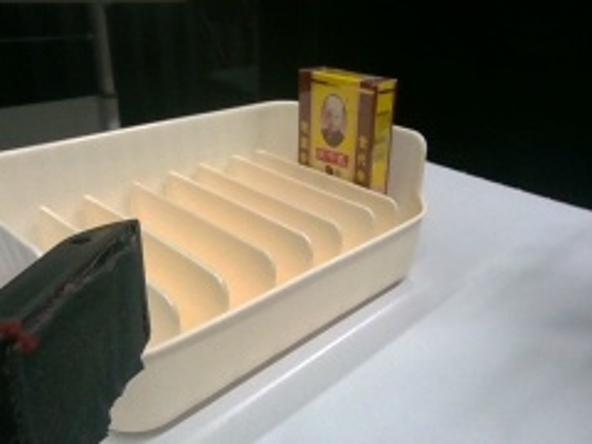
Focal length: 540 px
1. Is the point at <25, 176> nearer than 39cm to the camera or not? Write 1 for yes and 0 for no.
1
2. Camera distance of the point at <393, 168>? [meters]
Its depth is about 0.343m.
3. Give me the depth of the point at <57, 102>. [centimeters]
174.7cm.
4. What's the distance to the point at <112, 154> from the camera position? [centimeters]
Looks like 31.4cm.
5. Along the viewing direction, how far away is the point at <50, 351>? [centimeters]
6.5cm or so.
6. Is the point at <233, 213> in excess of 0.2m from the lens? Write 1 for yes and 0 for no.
1
